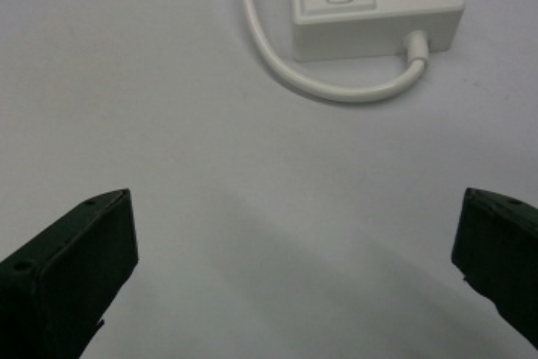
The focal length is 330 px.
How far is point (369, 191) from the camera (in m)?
0.141
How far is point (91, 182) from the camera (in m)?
0.159
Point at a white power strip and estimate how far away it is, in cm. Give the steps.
Position in the image: (347, 26)
Edge pixels: (294, 28), (456, 28)
Apparent span = 456 - 294 = 162 px
Actual span ≈ 8.5 cm
Distance = focal length · actual span / apparent span = 330 · 8.5 / 162 = 17.3 cm
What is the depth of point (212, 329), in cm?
11.7
